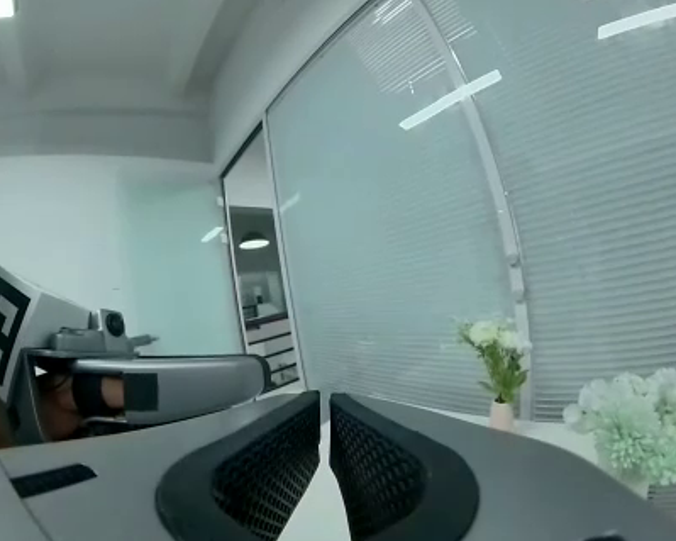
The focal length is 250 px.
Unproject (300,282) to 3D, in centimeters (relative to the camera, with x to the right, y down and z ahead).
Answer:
(-19.7, 6.4, 134.7)

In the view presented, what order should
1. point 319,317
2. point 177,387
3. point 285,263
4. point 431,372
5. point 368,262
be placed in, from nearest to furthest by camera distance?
point 177,387, point 431,372, point 368,262, point 319,317, point 285,263

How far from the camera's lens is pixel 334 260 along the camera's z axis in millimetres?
1152

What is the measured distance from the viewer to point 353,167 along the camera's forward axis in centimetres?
102.3

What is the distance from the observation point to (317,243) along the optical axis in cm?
122.6

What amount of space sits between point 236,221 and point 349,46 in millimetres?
1706

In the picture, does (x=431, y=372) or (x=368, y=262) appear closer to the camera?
(x=431, y=372)

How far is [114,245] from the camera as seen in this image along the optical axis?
1.580m

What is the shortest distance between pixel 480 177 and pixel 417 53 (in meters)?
0.529

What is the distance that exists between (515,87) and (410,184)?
0.447m

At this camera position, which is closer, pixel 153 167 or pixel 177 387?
pixel 177 387

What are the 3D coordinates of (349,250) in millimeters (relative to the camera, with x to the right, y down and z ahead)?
(50, -86, 1080)

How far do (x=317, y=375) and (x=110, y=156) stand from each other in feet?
7.824

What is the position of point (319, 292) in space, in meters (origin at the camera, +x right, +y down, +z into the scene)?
(-0.091, 0.108, 1.247)

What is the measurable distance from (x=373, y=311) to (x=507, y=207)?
606 mm

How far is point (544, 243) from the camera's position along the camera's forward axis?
0.575 m

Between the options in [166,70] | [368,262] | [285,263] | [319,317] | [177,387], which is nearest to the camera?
[177,387]

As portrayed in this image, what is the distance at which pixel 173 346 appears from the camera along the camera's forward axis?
5.734 ft

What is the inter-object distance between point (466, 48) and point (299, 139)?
894 millimetres

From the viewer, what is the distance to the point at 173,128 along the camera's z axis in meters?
1.980

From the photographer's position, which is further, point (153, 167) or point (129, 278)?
point (153, 167)

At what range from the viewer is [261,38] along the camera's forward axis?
1451mm

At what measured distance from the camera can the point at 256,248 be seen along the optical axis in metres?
2.285
